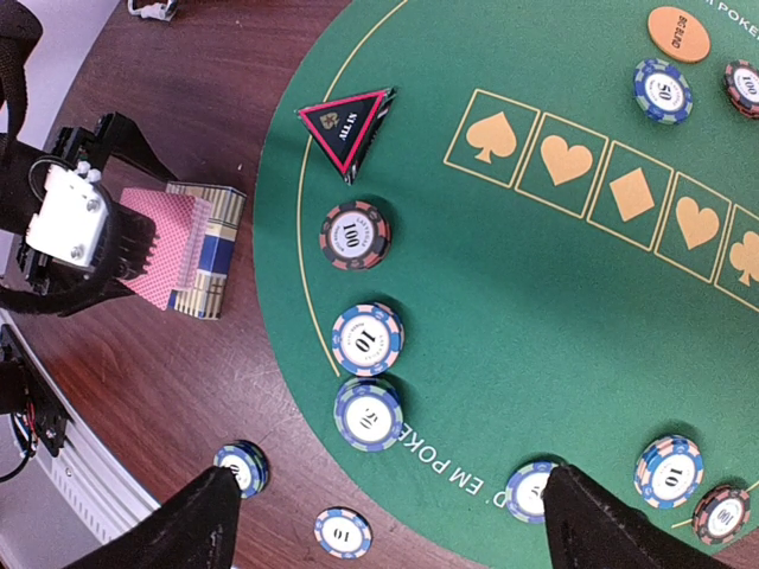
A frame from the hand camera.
For the TCP to aim directly at the orange disc at pixel x=680, y=33, the required in-plane correction is 202 millimeters to the right and 169 millimeters up.
Centering the claw on the red-black triangular marker at pixel x=348, y=119 means moving it 26 millimeters to the left and 85 millimeters up.
From where the picture was taken, the red-black triangular marker at pixel x=348, y=119 is about 239 millimeters away.
